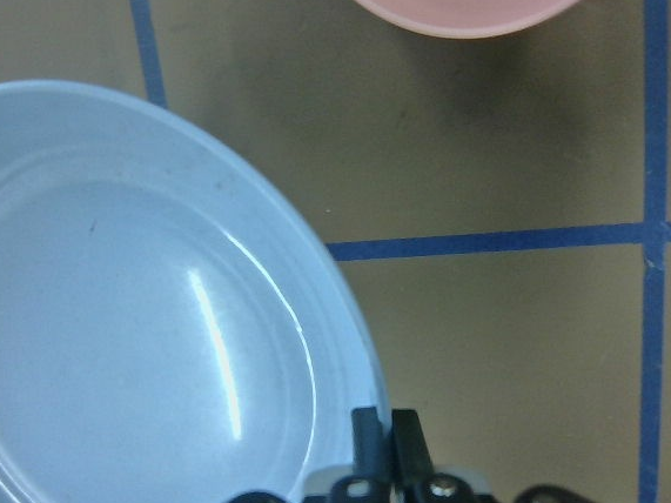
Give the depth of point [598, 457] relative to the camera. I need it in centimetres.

It's about 28.6 centimetres away.

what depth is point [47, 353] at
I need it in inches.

Estimated at 8.4 inches.

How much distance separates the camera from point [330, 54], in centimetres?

The camera is 26.0 centimetres from point [330, 54].

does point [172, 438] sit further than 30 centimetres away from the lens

No.

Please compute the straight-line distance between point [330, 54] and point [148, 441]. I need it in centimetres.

Looks like 18.9 centimetres.

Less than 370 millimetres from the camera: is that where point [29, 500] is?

Yes.

